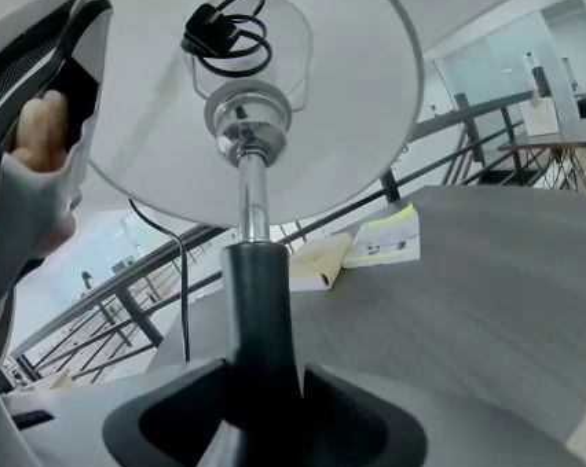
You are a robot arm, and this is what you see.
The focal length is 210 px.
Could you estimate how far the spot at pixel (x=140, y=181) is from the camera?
~5.4in

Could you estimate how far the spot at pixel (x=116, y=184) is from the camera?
~5.1in

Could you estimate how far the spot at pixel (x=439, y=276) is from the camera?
~13.4in

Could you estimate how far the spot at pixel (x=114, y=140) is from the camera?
~4.7in

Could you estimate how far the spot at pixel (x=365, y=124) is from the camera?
~5.8in

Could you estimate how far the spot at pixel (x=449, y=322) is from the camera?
~9.8in

